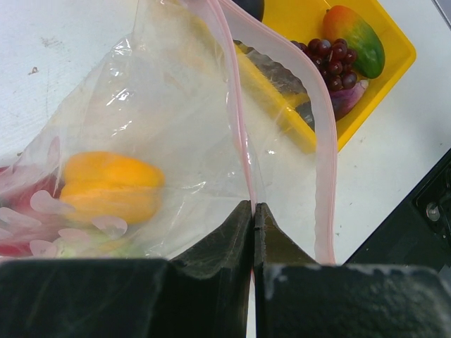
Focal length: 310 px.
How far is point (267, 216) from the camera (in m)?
0.119
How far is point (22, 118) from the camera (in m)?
0.322
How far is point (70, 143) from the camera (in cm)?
32.9
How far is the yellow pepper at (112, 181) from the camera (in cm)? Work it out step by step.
Real size ≈ 6.1 cm
Opposite edges: (108, 214), (117, 153)
Size in the image = √((117 - 108)² + (214 - 153)²) = 62 px
Distance = focal length · real size / size in the image = 310 · 6.1 / 62 = 30.5 cm
